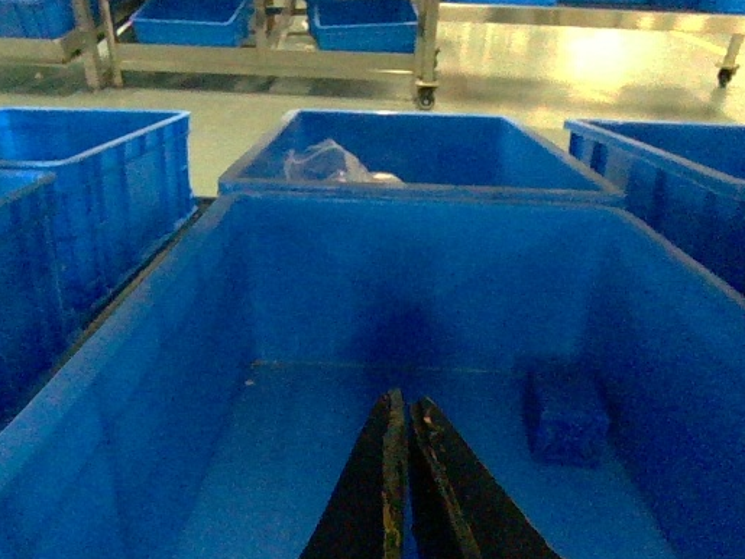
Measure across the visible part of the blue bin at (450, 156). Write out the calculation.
True span: about 34.3 cm
Edge pixels: (248, 151), (572, 160)
Span in pixels = sqrt((572 - 248)^2 + (160 - 151)^2) = 324 px
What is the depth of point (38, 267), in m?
0.495
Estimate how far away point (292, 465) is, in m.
0.413
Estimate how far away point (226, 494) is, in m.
0.385
